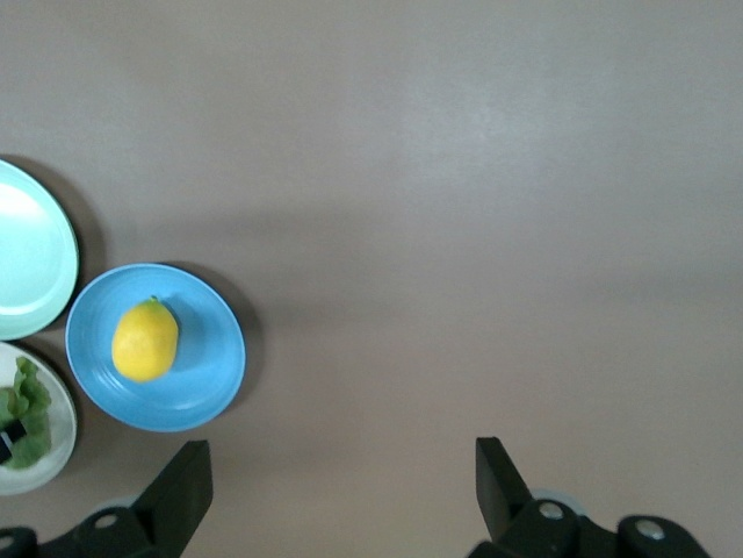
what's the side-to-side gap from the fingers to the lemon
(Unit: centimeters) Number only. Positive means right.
-21.7
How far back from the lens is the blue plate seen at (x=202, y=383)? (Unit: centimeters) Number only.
51.8
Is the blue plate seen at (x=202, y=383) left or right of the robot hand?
left
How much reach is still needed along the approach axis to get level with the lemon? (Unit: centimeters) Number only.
28.8
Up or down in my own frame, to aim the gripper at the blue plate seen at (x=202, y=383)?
down
